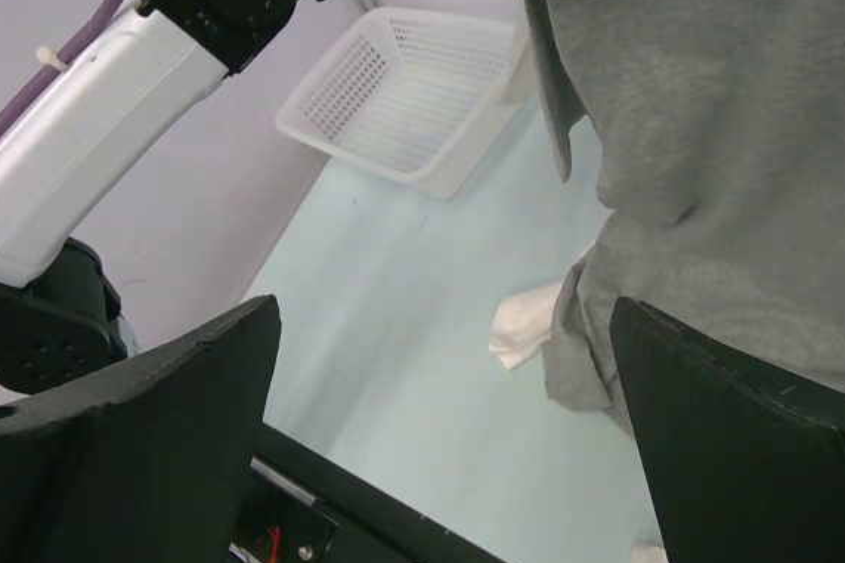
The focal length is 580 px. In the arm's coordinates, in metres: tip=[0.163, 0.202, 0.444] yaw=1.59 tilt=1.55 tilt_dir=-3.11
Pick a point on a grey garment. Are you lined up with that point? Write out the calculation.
Grey garment: at (731, 48)
Spot straight below the gripper: (695, 558)
Offset right in the picture: about 0.112 m
Offset up in the picture: about 0.182 m
Picture right, in the arm's axes = (cos(yaw), sin(yaw)) = (cos(1.59), sin(1.59)) = (-0.019, 1.000)
Picture up, in the arm's axes = (-sin(yaw), cos(yaw)) = (-1.000, -0.019)
Move = offset right * picture right + offset up * picture up = 0.112 * (-0.019, 1.000) + 0.182 * (-1.000, -0.019) = (-0.184, 0.109) m
New position = tip + move = (0.163, 0.202) + (-0.184, 0.109) = (-0.021, 0.311) m
Distance to move = sqrt((-0.184)^2 + 0.109^2) = 0.214 m
Lined up (within 0.02 m)? 0.214 >= 0.02, so no
